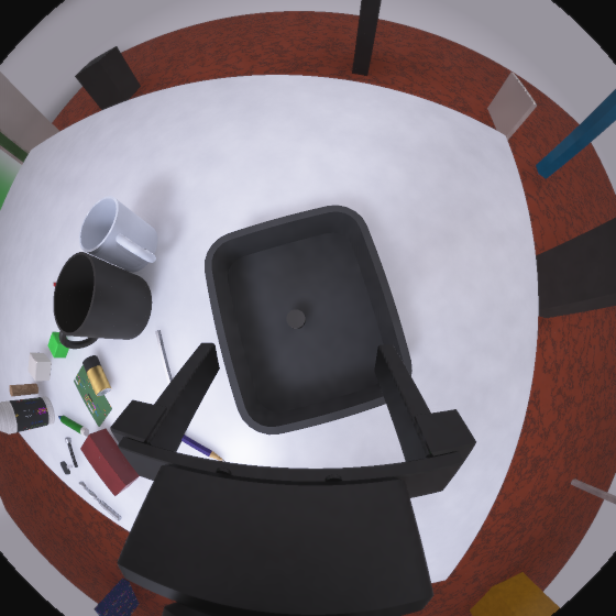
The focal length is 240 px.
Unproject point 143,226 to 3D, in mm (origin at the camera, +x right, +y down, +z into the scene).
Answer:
(-199, -99, 237)

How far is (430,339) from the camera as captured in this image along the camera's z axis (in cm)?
24.7

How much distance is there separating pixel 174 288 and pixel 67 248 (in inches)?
11.19

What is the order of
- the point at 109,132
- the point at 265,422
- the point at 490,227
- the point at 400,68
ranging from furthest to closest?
the point at 400,68 → the point at 109,132 → the point at 490,227 → the point at 265,422

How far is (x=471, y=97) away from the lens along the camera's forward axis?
122.6 cm

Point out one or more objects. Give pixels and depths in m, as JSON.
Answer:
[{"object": "tray", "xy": [336, 307], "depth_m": 0.250}, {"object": "pencil", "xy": [200, 448], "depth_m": 0.224}, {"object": "block", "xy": [108, 461], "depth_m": 0.194}, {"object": "mug", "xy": [109, 306], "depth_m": 0.183}, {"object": "battery", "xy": [96, 375], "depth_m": 0.223}, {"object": "card", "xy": [89, 399], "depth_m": 0.238}]

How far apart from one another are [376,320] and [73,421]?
0.473 meters

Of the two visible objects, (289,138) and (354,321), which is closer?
(354,321)

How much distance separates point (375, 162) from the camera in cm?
28.0

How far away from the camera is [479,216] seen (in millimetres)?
268

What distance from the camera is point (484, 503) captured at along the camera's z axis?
0.686 ft

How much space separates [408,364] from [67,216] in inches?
23.97

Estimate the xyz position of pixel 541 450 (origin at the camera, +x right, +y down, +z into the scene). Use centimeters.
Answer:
(148.0, 90.2, 83.6)

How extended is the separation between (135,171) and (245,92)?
0.238 meters

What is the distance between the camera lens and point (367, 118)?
0.965 ft

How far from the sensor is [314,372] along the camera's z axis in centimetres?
24.1

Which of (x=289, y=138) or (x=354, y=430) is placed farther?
(x=289, y=138)

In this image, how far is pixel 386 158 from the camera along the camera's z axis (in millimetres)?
281
